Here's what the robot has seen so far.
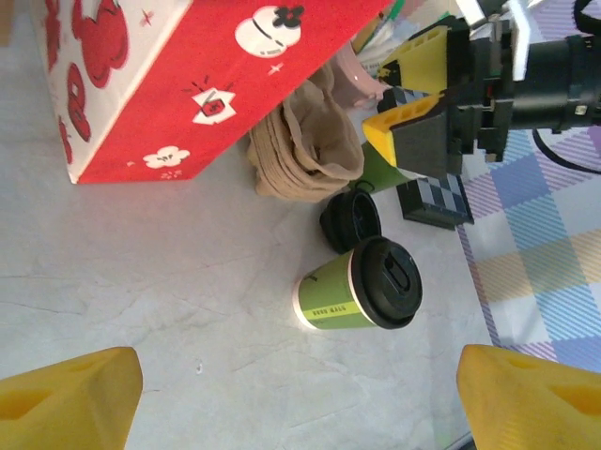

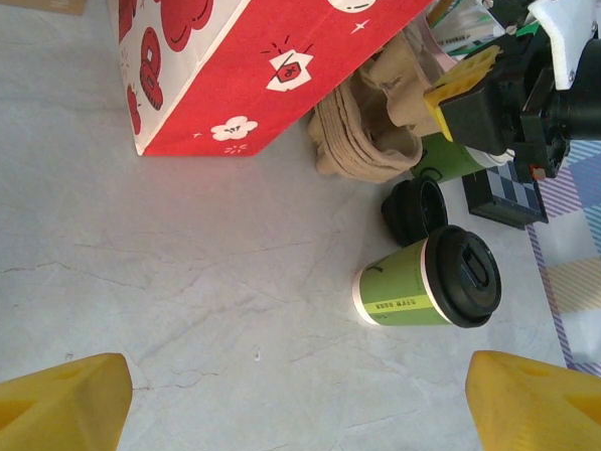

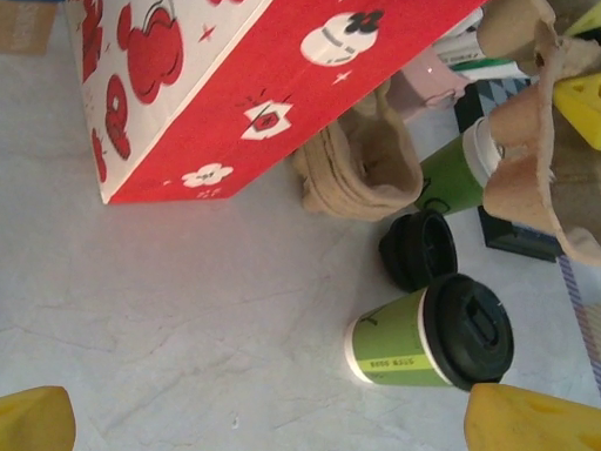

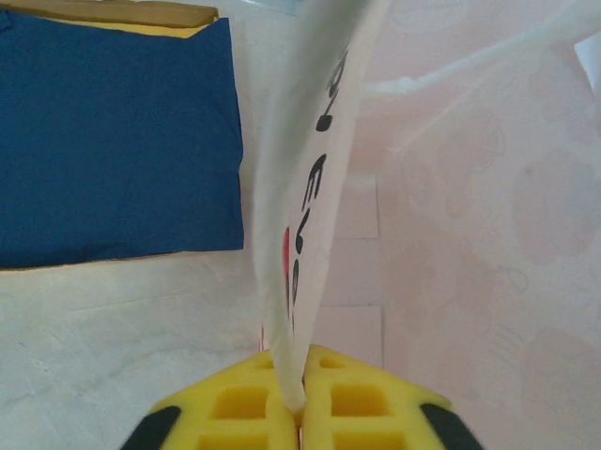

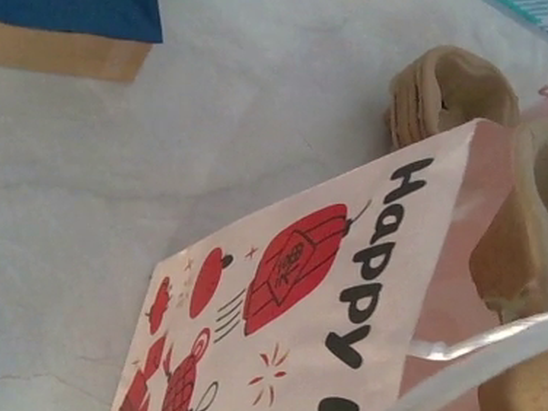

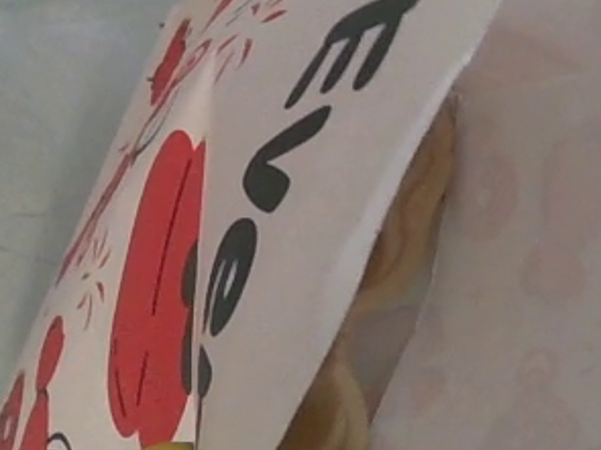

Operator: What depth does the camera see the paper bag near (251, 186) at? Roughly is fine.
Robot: 7 cm
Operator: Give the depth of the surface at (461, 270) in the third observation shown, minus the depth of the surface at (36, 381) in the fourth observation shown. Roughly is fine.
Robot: 29 cm
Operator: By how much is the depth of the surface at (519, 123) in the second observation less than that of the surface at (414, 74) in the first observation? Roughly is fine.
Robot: 6 cm
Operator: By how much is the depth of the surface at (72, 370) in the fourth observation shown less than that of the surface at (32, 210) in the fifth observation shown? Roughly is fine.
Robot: 7 cm
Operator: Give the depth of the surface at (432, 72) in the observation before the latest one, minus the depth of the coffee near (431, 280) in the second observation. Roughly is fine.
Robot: 13 cm
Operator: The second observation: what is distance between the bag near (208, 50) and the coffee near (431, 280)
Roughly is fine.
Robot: 23 cm
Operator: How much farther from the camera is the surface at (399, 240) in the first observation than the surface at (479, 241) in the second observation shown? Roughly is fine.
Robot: 25 cm
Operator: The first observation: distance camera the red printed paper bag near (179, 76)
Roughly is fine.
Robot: 21 cm
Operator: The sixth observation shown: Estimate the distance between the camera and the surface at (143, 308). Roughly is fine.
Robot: 10 cm
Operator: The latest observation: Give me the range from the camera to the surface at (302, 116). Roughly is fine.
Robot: 7 cm
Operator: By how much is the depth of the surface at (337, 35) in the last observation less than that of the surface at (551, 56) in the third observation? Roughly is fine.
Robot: 16 cm
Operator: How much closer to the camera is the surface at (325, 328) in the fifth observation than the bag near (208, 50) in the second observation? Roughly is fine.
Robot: 5 cm
